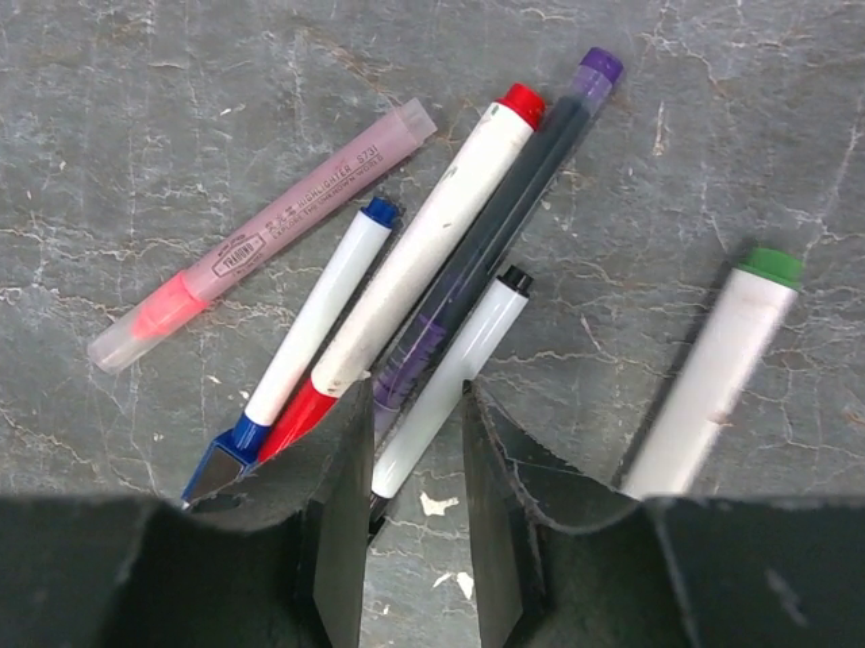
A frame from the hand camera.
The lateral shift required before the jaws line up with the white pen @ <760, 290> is 3.1 inches to the right.
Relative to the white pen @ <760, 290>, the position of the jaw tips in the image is lower.
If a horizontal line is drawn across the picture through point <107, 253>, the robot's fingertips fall below it.
